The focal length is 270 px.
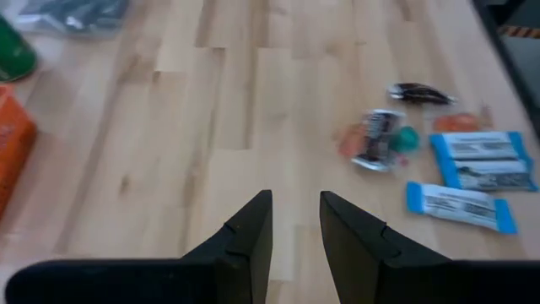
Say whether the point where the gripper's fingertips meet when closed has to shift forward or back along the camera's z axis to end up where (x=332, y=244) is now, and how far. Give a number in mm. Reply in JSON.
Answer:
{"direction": "back", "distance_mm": 20}

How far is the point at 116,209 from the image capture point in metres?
0.264

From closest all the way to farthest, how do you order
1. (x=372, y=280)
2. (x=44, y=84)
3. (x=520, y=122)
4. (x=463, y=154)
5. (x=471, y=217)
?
(x=372, y=280), (x=471, y=217), (x=463, y=154), (x=520, y=122), (x=44, y=84)

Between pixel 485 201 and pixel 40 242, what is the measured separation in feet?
1.360

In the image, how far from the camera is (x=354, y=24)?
0.386 metres

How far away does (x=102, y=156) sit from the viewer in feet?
0.953

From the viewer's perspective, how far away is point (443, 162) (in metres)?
0.280

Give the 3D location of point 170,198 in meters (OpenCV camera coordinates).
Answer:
(-0.101, 0.043, 0.270)

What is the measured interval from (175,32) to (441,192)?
0.382 m

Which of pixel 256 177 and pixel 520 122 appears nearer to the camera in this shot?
pixel 256 177

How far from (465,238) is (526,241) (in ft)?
0.182

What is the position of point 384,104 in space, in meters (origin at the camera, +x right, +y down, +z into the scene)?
(0.132, -0.059, 0.322)

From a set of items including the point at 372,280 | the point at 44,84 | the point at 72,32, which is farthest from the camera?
the point at 72,32

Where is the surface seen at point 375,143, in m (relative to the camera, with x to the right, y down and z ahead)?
(0.105, -0.011, 0.276)

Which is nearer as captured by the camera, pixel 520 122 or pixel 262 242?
pixel 262 242

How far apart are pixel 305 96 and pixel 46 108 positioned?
30.6cm

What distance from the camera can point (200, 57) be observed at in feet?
1.173

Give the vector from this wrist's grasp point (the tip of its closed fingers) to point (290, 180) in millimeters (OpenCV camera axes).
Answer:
(8, 7, 169)

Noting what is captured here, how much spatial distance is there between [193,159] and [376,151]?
18.9 cm

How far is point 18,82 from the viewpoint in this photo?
1.108ft

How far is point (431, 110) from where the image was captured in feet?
1.039

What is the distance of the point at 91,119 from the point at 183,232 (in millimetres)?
179

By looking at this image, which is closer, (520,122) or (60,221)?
(60,221)

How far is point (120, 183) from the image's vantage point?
277mm

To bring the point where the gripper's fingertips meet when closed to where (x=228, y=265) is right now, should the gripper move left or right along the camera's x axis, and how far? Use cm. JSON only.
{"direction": "left", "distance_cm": 1.6}

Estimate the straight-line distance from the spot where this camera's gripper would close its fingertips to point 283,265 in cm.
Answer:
15.4

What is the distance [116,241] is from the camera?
0.251 meters
